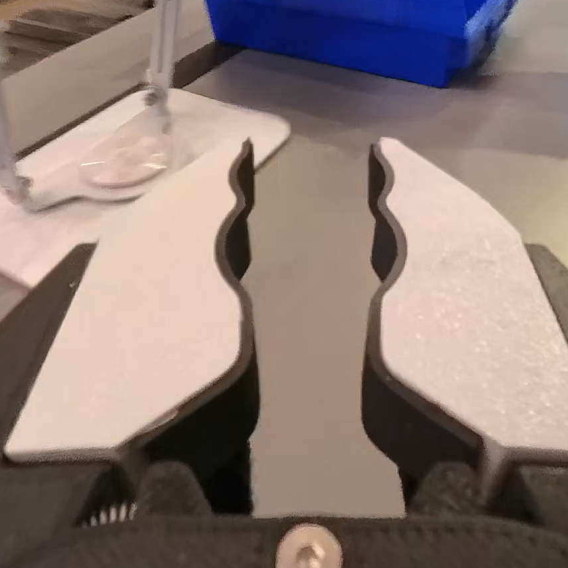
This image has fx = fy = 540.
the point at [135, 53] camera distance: 21.7 inches
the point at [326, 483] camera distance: 9.5 inches
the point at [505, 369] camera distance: 2.9 inches
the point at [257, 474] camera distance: 9.7 inches
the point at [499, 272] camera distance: 3.4 inches
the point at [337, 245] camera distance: 13.1 inches
